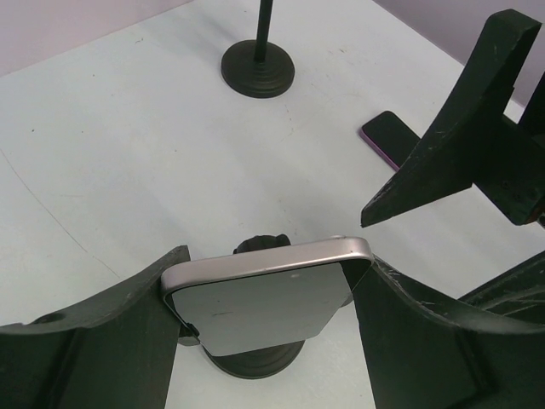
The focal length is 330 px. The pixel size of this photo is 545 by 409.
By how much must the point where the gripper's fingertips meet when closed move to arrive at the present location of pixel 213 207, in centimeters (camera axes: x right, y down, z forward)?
(-7.3, -1.7, 25.0)

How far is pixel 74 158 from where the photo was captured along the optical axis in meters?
0.401

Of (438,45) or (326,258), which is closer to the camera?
(326,258)

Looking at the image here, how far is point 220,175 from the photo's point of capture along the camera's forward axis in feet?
1.382

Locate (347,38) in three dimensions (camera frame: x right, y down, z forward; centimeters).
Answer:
(12.6, -29.7, 58.4)

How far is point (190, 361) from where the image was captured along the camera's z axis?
1.057ft

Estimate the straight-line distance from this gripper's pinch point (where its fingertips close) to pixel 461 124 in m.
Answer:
0.116

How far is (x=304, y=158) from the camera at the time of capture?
453 millimetres

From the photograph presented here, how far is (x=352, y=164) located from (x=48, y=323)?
0.429 m

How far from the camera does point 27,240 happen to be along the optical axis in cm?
34.9

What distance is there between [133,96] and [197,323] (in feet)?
1.347

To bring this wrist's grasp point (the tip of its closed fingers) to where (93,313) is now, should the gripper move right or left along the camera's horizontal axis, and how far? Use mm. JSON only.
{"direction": "left", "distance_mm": 41}

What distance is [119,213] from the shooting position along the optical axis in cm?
37.9

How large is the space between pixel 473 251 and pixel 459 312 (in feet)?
1.359

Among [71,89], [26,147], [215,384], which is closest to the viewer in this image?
[215,384]

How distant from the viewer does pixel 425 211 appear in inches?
17.47

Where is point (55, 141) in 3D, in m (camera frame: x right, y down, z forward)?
(-0.272, -0.082, 0.407)

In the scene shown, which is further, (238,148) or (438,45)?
(438,45)

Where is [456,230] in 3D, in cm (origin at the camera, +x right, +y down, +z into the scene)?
(24.1, 3.1, 43.8)

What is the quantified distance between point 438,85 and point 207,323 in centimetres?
58.5

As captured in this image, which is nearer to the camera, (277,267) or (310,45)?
(277,267)

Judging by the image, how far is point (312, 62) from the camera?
54.2 centimetres

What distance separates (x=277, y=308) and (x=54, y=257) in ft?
1.022

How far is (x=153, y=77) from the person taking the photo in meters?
0.476

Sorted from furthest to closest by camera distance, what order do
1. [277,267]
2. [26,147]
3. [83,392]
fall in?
[26,147]
[277,267]
[83,392]

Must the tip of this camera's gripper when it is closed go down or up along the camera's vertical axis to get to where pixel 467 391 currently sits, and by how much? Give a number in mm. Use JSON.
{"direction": "down", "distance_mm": 17}

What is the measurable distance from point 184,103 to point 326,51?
263mm
